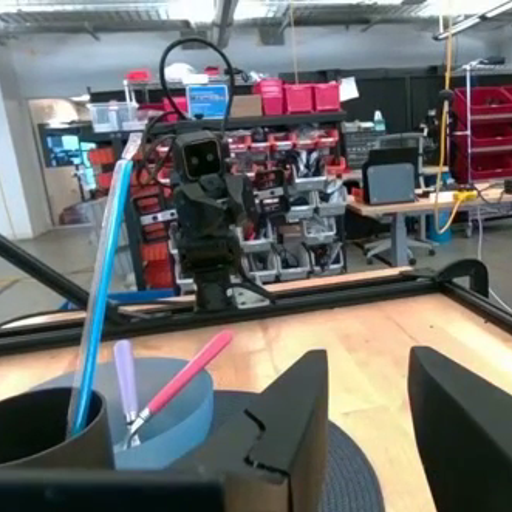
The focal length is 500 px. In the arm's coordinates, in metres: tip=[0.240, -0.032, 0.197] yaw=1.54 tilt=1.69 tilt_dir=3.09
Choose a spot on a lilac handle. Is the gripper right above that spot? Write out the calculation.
Lilac handle: at (121, 350)
Going straight down, the gripper lands: below the image
Offset right in the image ≈ -0.206 m
Offset up in the image ≈ 0.342 m
Image right, in the arm's axes = (cos(yaw), sin(yaw)) = (cos(1.54), sin(1.54)) = (0.031, 1.000)
Image up, in the arm's axes = (-sin(yaw), cos(yaw)) = (-1.000, 0.031)
Move = offset right × image right + offset up × image up = -0.206 × (0.031, 1.000) + 0.342 × (-1.000, 0.031) = (-0.348, -0.195) m
Target = tip + move = (0.240, -0.032) + (-0.348, -0.195) = (-0.108, -0.227) m
Distance to move = √((-0.348)² + (-0.195)²) = 0.399 m
Lined up (within 0.02 m)? 0.399 ≥ 0.02, so no
